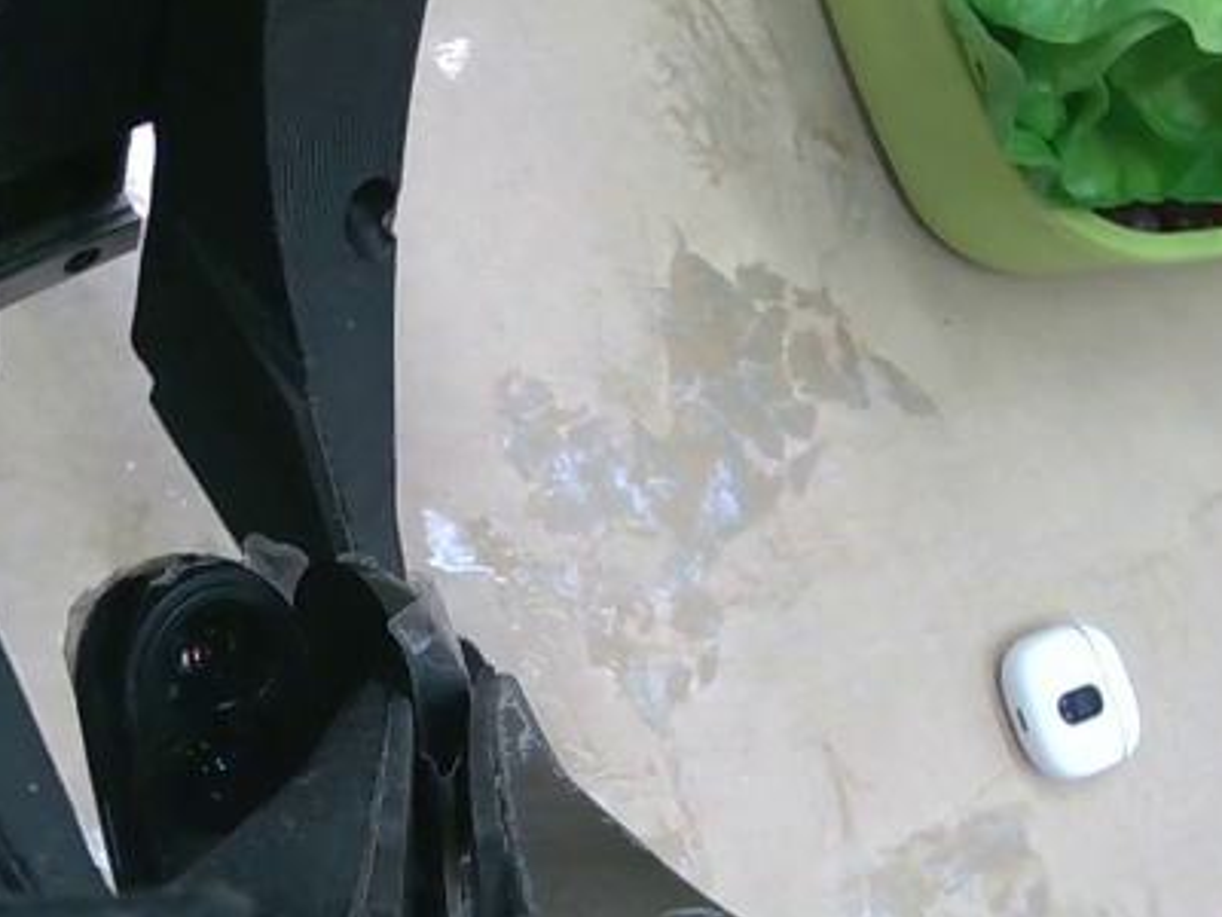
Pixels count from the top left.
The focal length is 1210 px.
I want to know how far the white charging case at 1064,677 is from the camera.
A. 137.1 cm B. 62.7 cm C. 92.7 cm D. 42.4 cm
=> D
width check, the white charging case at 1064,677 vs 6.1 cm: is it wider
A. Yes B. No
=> B
